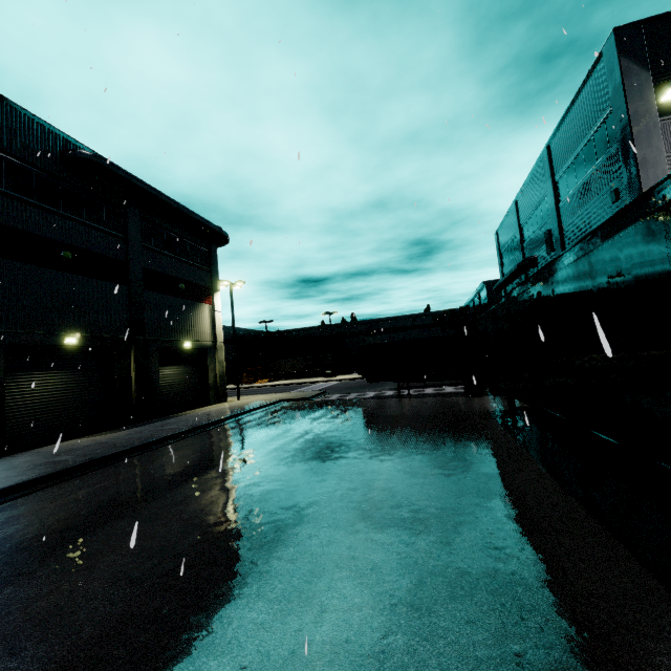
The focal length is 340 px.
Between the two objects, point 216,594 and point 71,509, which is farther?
point 71,509

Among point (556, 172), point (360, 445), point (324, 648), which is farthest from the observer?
point (556, 172)

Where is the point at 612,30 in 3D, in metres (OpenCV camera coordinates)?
(11.45, -12.57, 13.85)

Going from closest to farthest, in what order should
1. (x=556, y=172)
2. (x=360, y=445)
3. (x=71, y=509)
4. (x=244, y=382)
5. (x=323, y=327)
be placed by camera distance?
(x=71, y=509), (x=360, y=445), (x=556, y=172), (x=244, y=382), (x=323, y=327)

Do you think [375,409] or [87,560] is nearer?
[87,560]

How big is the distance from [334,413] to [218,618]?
13885 millimetres

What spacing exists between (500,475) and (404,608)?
4.39 m

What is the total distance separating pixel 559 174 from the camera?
20.6 meters

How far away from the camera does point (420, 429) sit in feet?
39.4

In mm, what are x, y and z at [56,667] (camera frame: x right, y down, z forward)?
(-2723, 3234, 3270)

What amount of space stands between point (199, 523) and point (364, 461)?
4239 millimetres

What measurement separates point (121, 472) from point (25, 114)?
55.3 feet

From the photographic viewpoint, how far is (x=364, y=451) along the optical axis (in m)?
9.86

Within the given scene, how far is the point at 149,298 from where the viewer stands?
21.0m

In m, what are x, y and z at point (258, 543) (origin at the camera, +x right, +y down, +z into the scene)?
(-1.20, 3.24, 5.22)

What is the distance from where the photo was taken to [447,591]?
3.79 metres

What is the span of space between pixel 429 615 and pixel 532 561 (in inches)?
64.6

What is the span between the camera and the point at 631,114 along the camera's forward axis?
13484mm

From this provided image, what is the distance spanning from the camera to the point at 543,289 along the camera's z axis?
20.6 ft

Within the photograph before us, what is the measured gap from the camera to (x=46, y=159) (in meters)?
15.9

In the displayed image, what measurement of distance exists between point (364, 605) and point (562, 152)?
25038 millimetres

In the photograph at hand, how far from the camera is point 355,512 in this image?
5984 mm

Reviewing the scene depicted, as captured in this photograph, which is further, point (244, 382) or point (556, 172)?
point (244, 382)
